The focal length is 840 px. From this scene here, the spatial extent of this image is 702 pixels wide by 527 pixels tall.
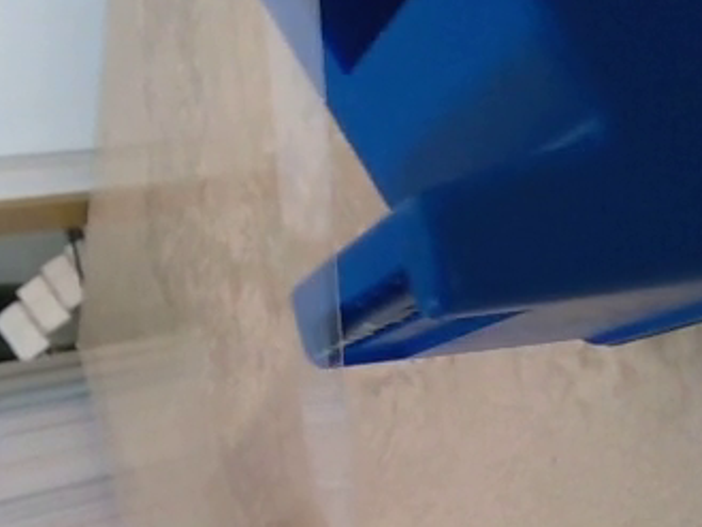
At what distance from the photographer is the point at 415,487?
0.246 m

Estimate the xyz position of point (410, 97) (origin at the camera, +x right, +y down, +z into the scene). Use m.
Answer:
(0.008, -0.023, 0.119)

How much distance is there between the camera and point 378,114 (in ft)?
0.419

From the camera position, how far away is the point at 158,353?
55.6cm

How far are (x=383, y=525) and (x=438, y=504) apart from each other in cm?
4.2

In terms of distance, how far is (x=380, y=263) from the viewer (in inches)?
3.77

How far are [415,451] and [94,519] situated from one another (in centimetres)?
75.9

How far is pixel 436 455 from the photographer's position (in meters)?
0.233

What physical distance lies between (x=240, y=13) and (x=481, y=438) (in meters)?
0.191

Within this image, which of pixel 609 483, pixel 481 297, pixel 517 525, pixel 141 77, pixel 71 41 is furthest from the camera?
pixel 71 41

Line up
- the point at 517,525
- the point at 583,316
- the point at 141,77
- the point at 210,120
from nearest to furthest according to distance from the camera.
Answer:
the point at 583,316 → the point at 517,525 → the point at 210,120 → the point at 141,77

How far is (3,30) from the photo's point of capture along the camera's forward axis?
59.3 cm

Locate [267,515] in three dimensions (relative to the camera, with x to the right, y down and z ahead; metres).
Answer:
(-0.039, 0.119, 0.389)

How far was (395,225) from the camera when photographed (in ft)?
0.300

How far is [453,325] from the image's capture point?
4.06 inches

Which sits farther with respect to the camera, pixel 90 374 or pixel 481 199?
pixel 90 374

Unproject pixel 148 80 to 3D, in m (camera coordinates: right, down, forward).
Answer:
(-0.108, -0.097, 0.461)

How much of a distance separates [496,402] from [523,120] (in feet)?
0.365

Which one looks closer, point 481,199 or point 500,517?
point 481,199

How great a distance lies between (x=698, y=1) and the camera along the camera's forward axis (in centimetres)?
10.2

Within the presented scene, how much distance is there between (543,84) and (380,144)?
0.036m

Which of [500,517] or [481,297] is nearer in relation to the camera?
[481,297]
